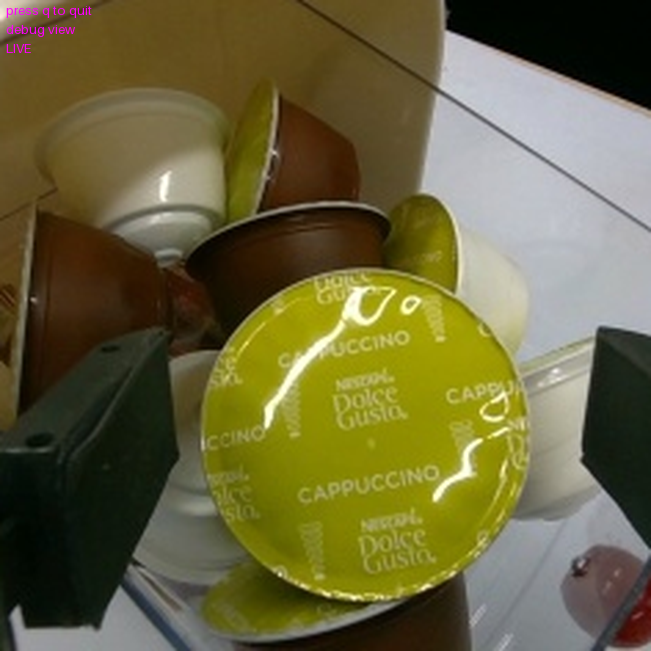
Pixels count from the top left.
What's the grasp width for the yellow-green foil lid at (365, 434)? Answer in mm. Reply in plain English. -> Around 47mm, I'd say.
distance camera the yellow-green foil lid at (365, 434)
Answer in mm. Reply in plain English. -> Depth: 85mm.
